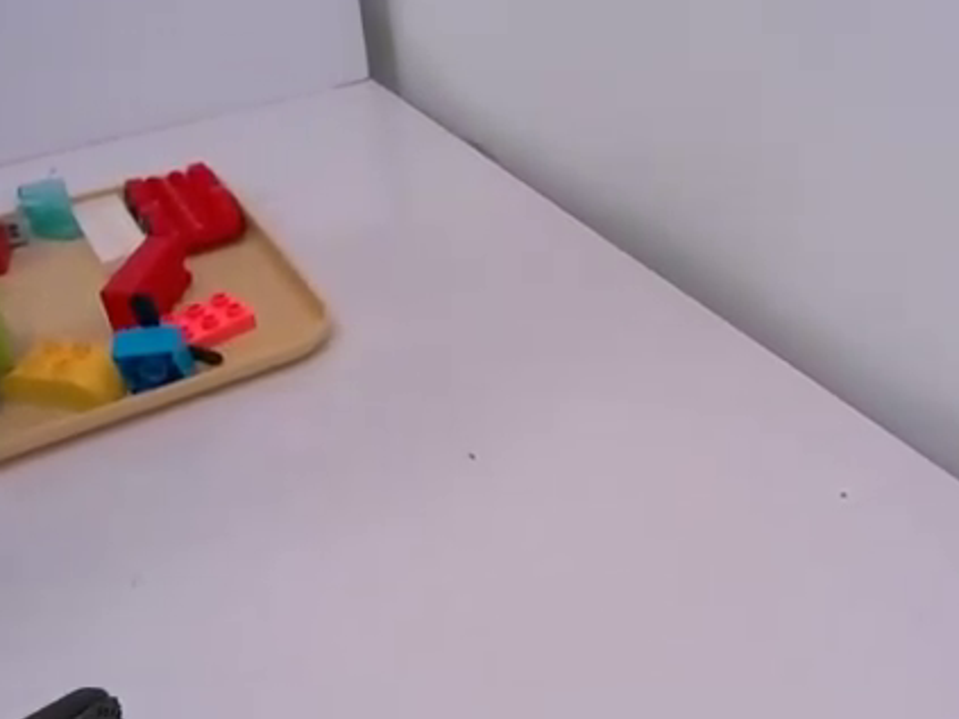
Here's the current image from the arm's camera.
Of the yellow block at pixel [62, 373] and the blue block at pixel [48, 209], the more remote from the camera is the blue block.
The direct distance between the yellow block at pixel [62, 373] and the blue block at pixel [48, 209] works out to one hundred ninety-eight millimetres.
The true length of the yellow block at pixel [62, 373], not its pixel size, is fifty-three millimetres.
